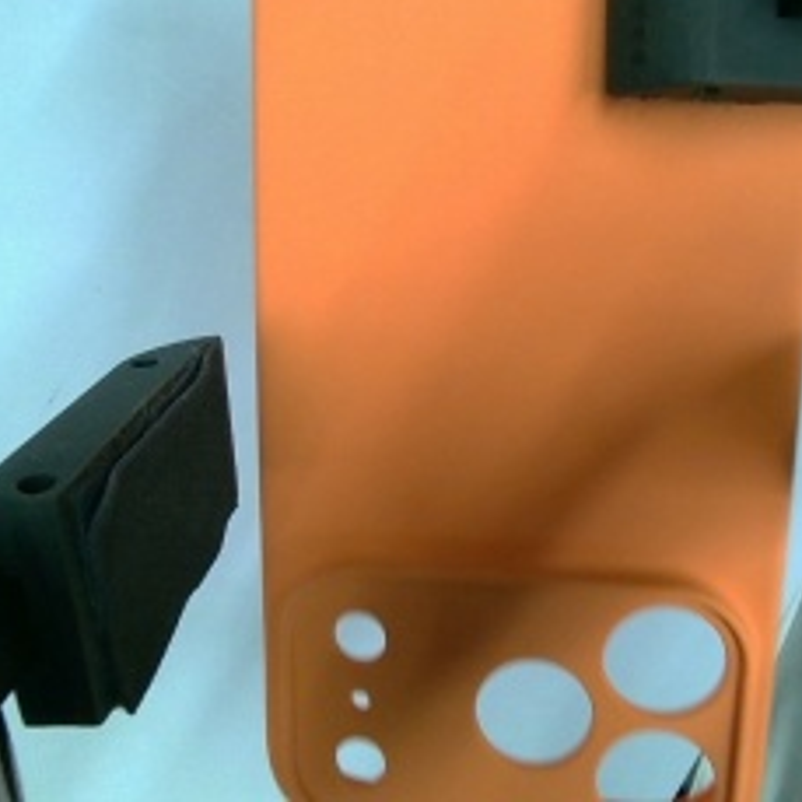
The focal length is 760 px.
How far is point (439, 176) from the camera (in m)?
0.078
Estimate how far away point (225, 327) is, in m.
0.171
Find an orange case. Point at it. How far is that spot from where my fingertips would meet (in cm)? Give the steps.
Where the fingertips would meet: at (547, 395), depth ≈ 11.2 cm
Orange case: at (537, 239), depth ≈ 8.4 cm
Forward = object depth − fingertip depth = 8.4 − 11.2 = -2.8 cm
Right of the fingertips ≈ -0.4 cm
Down from the fingertips ≈ -1.8 cm
Total distance = √(forward² + right² + down²) = √((-2.8)² + (-0.4)² + (-1.8)²) = 3.4 cm
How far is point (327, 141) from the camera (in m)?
0.082
